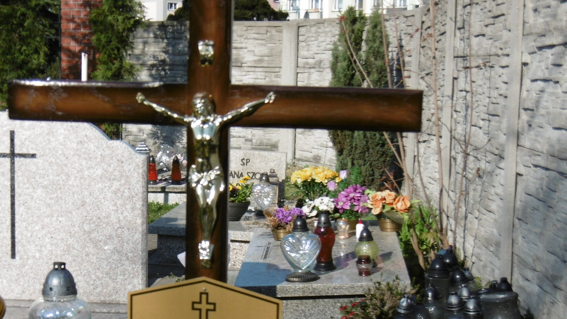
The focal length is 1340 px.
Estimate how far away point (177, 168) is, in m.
10.991
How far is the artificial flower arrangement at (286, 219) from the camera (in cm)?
680.0
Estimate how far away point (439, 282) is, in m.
6.335
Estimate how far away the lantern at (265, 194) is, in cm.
808.3
